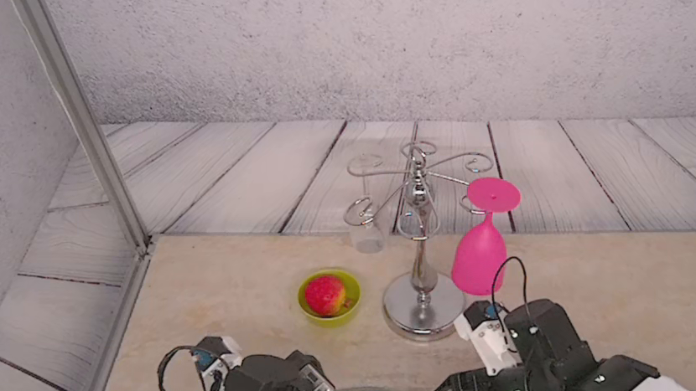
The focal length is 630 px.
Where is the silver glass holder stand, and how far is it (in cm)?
(423, 306), 111.3 cm
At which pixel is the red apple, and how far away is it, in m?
(324, 294), 1.068 m
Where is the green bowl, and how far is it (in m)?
(352, 290), 1.099 m
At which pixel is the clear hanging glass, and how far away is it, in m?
(368, 231), 1.063 m
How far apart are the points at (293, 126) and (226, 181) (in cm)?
18.5
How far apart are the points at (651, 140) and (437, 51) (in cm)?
41.6
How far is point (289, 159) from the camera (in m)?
1.129
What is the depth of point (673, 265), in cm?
120.1
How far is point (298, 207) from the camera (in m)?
1.221
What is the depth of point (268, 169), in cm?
115.0
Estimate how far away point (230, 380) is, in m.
0.584
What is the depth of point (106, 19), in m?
0.943
